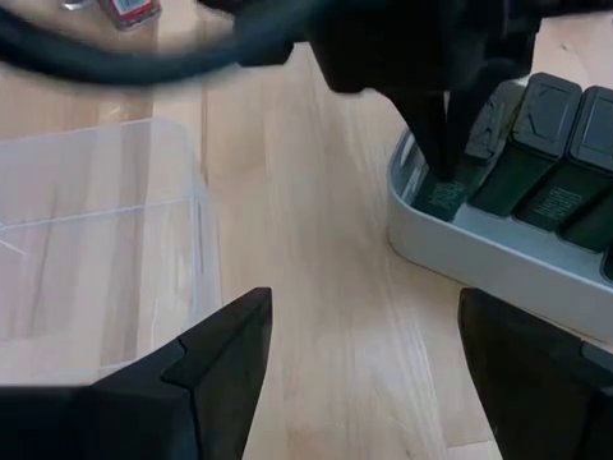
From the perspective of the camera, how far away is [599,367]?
62 millimetres

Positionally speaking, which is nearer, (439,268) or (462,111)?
(462,111)

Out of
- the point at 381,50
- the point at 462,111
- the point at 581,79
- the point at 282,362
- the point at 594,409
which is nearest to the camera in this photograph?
the point at 594,409

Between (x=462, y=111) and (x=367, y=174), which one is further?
(x=367, y=174)

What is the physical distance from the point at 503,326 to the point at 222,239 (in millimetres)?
246

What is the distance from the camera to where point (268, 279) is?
0.289m

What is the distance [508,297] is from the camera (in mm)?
257

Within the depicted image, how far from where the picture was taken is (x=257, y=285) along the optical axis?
28.8 centimetres

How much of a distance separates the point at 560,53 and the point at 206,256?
35.0 cm

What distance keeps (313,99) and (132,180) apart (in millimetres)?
162

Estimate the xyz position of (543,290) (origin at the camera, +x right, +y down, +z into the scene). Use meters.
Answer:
(0.134, 0.034, 0.226)

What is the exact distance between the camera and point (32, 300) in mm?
295

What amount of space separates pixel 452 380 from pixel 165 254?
0.213 m

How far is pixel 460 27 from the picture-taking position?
10.1 centimetres

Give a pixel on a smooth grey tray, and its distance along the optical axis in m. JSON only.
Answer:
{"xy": [516, 262], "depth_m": 0.211}

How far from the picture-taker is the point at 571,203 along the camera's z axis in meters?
0.246

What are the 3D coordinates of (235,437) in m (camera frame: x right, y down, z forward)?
(-0.013, 0.040, 0.079)

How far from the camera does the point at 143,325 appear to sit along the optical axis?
0.282m

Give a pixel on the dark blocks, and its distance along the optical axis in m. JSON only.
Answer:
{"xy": [580, 160], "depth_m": 0.215}
